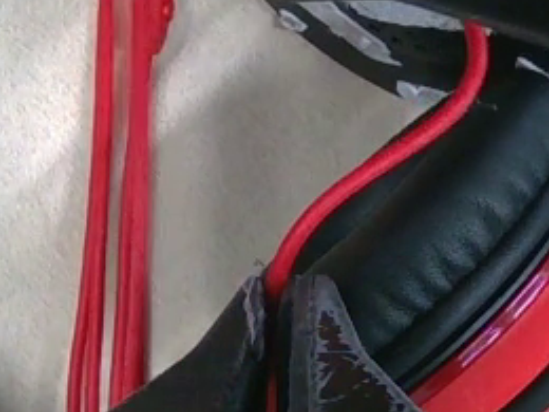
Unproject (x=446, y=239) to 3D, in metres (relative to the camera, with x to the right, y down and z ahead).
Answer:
(0.028, 0.005, 0.145)

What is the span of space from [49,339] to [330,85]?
0.296ft

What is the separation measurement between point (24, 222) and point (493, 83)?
10.9 cm

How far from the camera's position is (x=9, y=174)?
206 millimetres

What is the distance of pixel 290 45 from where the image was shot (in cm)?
22.6

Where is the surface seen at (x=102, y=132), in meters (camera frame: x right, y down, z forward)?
(-0.039, -0.017, 0.210)

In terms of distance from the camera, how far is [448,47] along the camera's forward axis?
0.182m

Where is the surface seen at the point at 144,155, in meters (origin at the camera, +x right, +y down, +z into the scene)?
(-0.029, -0.012, 0.212)

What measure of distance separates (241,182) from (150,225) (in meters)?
0.024

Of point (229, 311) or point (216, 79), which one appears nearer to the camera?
point (229, 311)

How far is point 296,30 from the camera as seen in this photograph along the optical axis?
22.2cm

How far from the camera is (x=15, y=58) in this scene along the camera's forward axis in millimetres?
207

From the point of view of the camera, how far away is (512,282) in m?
0.146

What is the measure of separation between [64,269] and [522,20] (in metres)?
0.133

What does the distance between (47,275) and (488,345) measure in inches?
4.18

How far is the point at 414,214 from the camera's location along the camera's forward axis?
14.6 centimetres

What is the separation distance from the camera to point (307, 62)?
0.227m

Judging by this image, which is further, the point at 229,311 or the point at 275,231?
the point at 275,231

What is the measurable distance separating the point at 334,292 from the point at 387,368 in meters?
0.014

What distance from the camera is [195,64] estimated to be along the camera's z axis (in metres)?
0.219
